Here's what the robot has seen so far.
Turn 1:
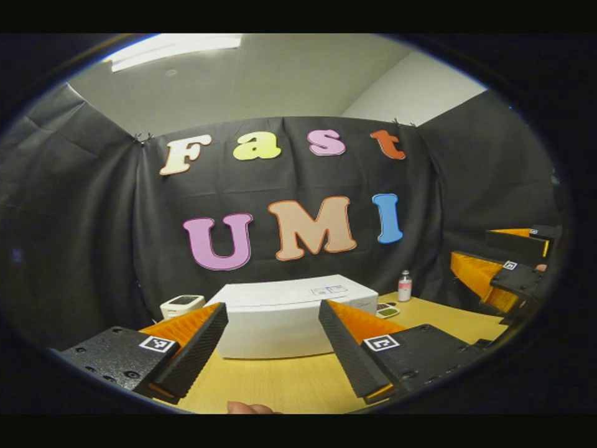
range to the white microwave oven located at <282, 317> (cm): 37.6
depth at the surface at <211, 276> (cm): 76.0
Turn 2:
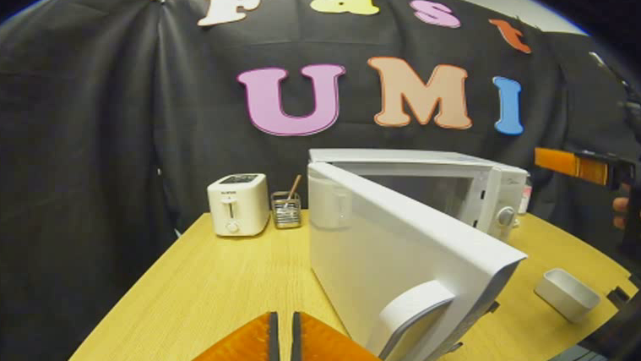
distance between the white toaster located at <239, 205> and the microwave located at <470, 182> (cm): 50.8
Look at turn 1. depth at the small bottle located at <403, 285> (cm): 72.1
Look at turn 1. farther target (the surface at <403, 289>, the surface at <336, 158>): surface at <336, 158>
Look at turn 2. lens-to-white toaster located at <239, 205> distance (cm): 61.8
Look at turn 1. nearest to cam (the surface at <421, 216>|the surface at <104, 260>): surface at <104, 260>
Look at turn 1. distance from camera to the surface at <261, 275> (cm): 78.8
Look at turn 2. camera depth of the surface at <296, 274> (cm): 46.5
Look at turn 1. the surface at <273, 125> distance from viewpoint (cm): 87.1
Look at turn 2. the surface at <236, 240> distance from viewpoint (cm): 61.9
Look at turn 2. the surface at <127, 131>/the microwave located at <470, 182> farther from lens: surface at <127, 131>
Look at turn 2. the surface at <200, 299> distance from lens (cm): 36.6
